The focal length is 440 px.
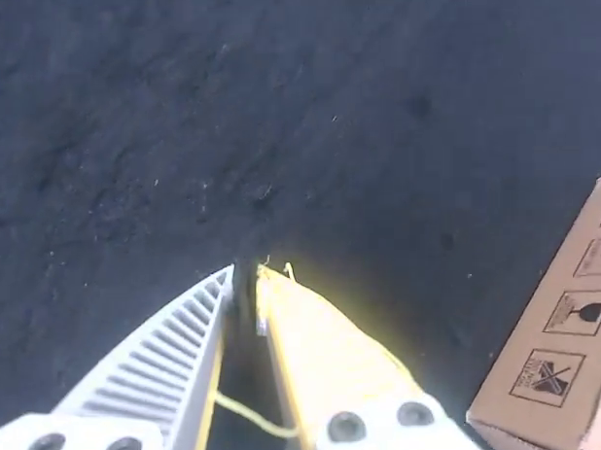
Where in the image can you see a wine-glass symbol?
(573, 312)

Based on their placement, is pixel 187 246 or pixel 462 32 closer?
pixel 187 246

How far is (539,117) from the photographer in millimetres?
228

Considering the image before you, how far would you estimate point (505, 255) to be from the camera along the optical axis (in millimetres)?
207

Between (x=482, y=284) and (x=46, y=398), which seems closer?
(x=46, y=398)

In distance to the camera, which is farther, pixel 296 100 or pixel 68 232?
pixel 296 100

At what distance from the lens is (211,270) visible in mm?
160

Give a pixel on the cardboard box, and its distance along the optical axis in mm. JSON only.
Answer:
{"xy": [544, 418], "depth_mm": 157}

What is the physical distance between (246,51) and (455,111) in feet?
0.33

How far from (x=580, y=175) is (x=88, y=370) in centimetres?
24.1

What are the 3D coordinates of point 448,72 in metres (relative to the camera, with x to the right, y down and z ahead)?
(0.070, -0.073, 0.212)

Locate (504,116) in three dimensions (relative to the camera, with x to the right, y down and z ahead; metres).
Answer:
(0.100, -0.053, 0.220)

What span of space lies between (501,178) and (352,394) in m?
0.16

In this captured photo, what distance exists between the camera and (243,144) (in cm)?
17.1

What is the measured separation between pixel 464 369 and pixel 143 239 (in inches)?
5.53

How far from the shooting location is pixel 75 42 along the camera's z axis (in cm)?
15.6

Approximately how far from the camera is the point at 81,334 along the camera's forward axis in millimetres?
143

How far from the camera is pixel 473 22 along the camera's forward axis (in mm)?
222

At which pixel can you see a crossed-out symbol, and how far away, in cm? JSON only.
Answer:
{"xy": [546, 376], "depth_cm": 16.9}

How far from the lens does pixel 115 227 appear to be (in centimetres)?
15.1
